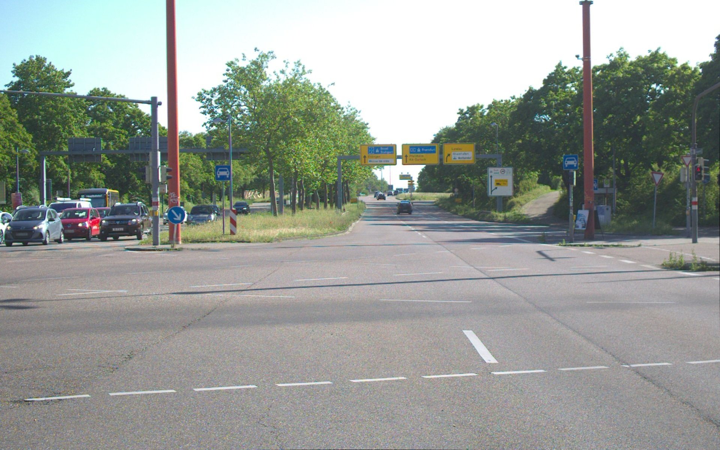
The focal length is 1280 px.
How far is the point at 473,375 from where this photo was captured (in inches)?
463

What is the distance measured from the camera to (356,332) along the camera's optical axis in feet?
50.9

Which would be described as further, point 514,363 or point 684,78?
point 684,78

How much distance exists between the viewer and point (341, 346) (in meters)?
13.9

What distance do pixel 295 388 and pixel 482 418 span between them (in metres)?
2.10

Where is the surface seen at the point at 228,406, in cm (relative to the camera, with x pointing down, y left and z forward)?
(144, 100, 997)

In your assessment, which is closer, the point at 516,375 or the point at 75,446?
the point at 75,446

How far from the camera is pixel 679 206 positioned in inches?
2973

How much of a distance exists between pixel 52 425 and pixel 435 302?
37.3ft

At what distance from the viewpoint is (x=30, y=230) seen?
5031cm

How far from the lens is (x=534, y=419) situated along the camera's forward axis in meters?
9.47

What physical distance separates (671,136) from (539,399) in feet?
214

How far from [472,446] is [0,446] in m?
3.11

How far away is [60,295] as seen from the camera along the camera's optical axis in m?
21.1

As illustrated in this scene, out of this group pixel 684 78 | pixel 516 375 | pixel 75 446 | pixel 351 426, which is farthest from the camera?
pixel 684 78

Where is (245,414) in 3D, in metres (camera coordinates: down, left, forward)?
(1.45, 0.85, 9.66)

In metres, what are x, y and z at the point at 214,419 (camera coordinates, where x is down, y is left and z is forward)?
(1.45, 1.05, 9.43)

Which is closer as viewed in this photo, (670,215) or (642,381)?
(642,381)

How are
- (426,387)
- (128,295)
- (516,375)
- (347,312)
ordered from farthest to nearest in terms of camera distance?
(128,295) > (347,312) > (516,375) > (426,387)

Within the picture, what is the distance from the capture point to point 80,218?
57.2 metres

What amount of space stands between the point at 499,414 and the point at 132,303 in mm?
10963

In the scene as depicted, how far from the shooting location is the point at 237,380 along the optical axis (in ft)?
37.7

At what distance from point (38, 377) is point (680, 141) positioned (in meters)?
66.7
